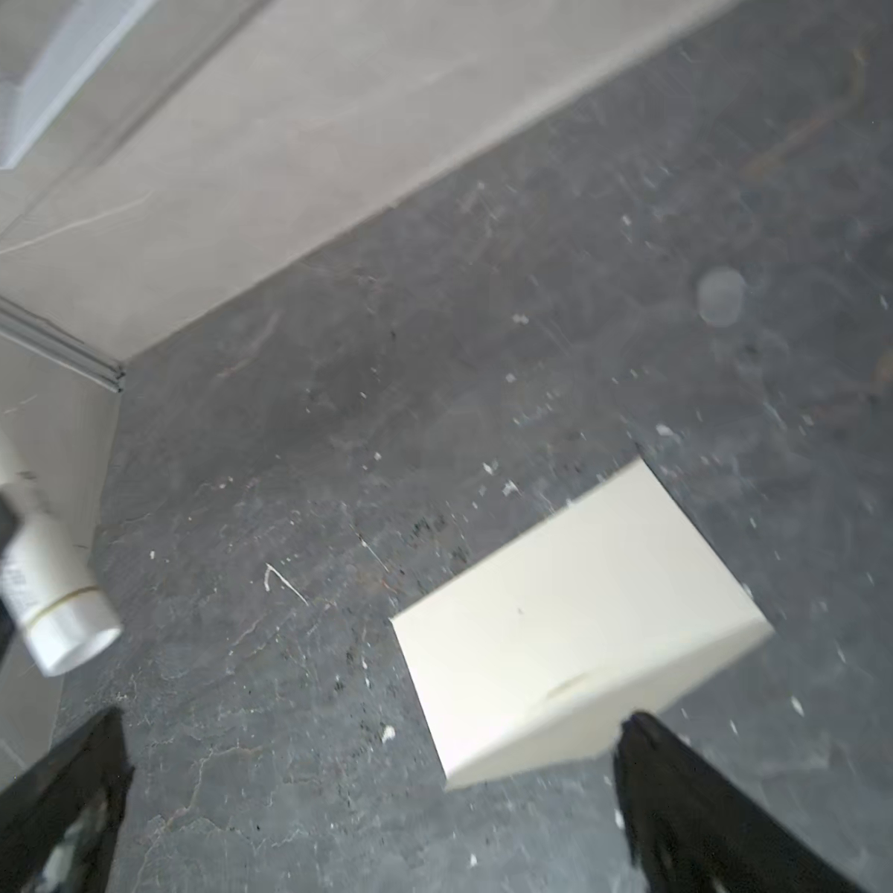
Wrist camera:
**Suppose the robot spins its wrist half a turn around the camera's viewing axis. Would the envelope @ (x=581, y=633) then appear right or left of the glue stick @ (x=32, y=557)?**
left

**If the image were rotated 180 degrees, which side of the envelope @ (x=581, y=633) would the glue stick @ (x=32, y=557) be on, right or left?**
right

**If a flash went off at the camera, which object would its light reach last, the glue stick @ (x=32, y=557) or the envelope @ (x=581, y=633)?**
the envelope

**If a flash went off at the camera, which object would its light reach last, the envelope @ (x=581, y=633) or the glue stick @ (x=32, y=557)?**
the envelope

